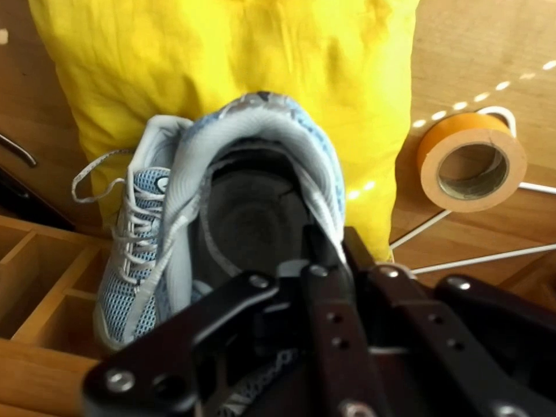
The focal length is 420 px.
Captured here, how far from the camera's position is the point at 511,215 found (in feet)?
2.061

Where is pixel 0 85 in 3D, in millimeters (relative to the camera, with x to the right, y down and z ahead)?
(-387, -172, 570)

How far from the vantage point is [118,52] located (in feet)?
1.362

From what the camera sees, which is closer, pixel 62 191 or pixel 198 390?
pixel 198 390

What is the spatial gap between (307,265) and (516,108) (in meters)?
0.525

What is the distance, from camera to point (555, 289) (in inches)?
25.89

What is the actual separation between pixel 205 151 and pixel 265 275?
50mm

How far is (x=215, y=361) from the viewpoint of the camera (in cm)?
10.0

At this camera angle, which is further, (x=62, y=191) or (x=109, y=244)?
(x=62, y=191)

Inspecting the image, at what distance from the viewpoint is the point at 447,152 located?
0.534 m

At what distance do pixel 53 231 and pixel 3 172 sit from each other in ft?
0.698

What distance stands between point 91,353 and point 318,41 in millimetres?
393

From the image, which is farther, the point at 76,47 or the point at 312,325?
the point at 76,47

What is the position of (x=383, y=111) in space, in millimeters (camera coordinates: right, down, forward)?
(111, -102, 457)

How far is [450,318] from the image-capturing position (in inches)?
3.95

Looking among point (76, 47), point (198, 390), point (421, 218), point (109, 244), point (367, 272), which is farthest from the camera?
point (421, 218)

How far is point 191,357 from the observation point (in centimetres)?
9.1

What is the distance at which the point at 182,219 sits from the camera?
151 mm

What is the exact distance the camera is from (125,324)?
0.376 meters

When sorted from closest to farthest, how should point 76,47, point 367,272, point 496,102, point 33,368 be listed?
point 367,272
point 33,368
point 76,47
point 496,102

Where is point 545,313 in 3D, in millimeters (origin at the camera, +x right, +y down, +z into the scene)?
(68, 27, 113)

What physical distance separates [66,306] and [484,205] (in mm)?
512

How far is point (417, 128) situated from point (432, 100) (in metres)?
0.040
